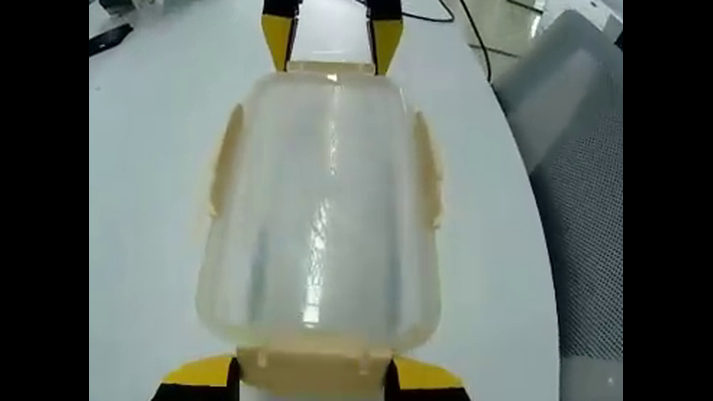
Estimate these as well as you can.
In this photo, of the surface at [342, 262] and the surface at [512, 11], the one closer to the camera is the surface at [342, 262].
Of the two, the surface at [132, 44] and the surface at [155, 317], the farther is the surface at [132, 44].
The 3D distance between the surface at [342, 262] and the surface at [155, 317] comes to 0.160 m.
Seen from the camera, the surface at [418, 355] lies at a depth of 0.201 m.
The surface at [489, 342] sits 0.208 m from the camera.
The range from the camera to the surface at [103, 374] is 0.159 m.
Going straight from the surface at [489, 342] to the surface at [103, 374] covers 0.321 m.
